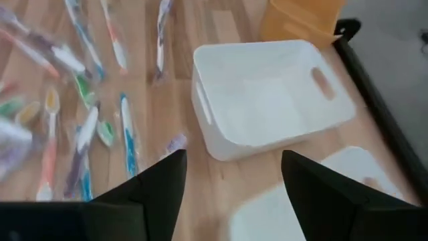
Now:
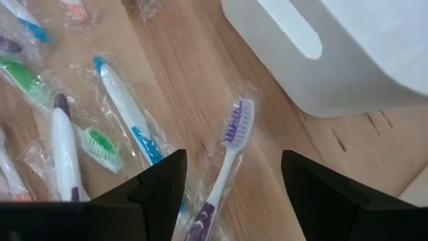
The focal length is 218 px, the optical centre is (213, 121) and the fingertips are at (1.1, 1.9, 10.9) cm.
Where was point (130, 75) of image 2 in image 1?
[134, 107]
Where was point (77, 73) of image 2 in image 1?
[110, 96]
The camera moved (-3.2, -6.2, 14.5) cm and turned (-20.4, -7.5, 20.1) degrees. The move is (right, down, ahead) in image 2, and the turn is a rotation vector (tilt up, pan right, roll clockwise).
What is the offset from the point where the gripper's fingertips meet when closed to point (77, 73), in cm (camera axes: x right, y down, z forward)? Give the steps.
Same point in image 1: (110, 96)
Lens distortion: small
Corrected for the turn = (110, 96) rotated by (20.4, 7.5, -20.1) degrees = (120, 51)
Parallax in x = 120 - 77 = 43 px
Pixels from centre = 120 - 213 = -93 px
Depth = (focal length * move right - pixels from centre * move ahead) / parallax = (218 * (-3.2) - (-93) * 14.5) / 43 = (-697.6 - (-1348.5)) / 43 = 650.9 / 43 = 15.1 cm
Right of the camera = (x - centre x) * depth / focal length = (77 - 213) * 15.1 / 218 = -9.4 cm
Down from the camera = (y - centre y) * depth / focal length = (73 - 121) * 15.1 / 218 = -3.3 cm
Offset = (right, down, depth) - fingertips = (-9.4, -3.3, 15.1) - (1.1, 1.9, 10.9) = (-10.5, -5.2, 4.2) cm
Between the fingers? no
